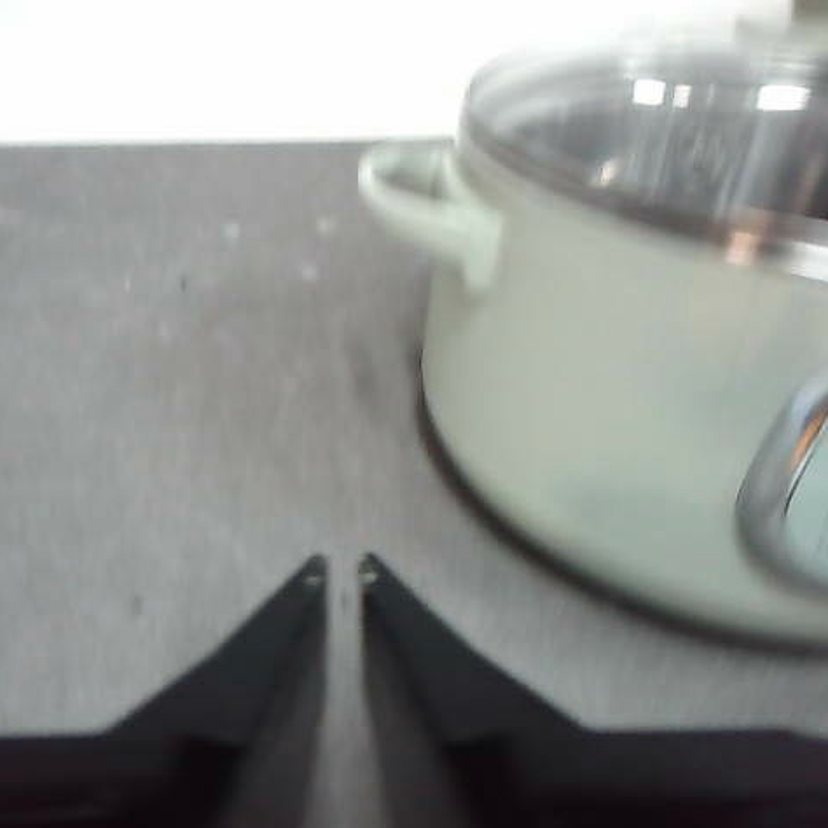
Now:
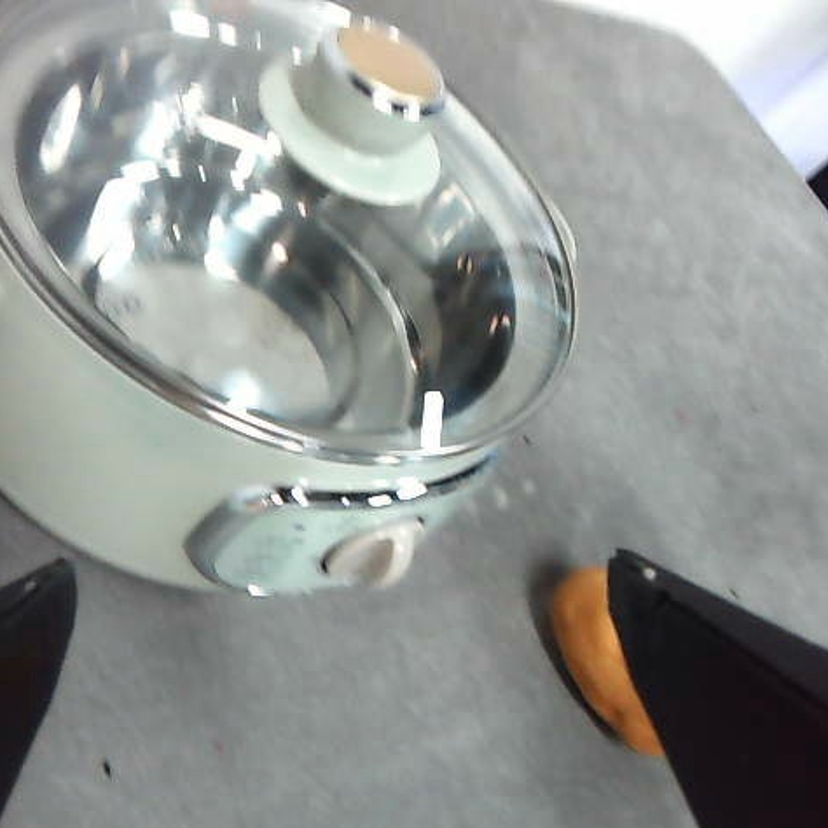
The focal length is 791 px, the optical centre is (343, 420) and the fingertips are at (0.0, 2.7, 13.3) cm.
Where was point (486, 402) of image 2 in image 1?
out of view
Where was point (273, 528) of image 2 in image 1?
out of view
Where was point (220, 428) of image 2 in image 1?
[773, 275]
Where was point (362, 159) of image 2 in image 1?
out of view
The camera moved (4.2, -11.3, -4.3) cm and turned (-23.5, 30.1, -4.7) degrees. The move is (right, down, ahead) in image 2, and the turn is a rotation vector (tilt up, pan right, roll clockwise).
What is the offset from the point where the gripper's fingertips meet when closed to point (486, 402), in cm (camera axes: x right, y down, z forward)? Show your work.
Same point in image 1: out of view, so can't triangulate
Estimated depth ≈ 28.2 cm
Right of the camera = (x − centre x) × depth ÷ focal length = (486 − 343) × 28.2 ÷ 791 = 5.1 cm
Down from the camera = (y − centre y) × depth ÷ focal length = (402 − 420) × 28.2 ÷ 791 = -0.6 cm
Offset = (right, down, depth) − fingertips = (5.1, -0.6, 28.2) − (0.0, 2.7, 13.3) = (5.1, -3.3, 14.9) cm
Between the fingers? no
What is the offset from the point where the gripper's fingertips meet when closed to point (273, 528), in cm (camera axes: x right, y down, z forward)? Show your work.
Same point in image 1: out of view, so can't triangulate
Estimated depth ≈ 25.9 cm
Right of the camera = (x − centre x) × depth ÷ focal length = (273 − 343) × 25.9 ÷ 791 = -2.3 cm
Down from the camera = (y − centre y) × depth ÷ focal length = (528 − 420) × 25.9 ÷ 791 = 3.5 cm
Offset = (right, down, depth) − fingertips = (-2.3, 3.5, 25.9) − (0.0, 2.7, 13.3) = (-2.3, 0.8, 12.6) cm
Between the fingers? no
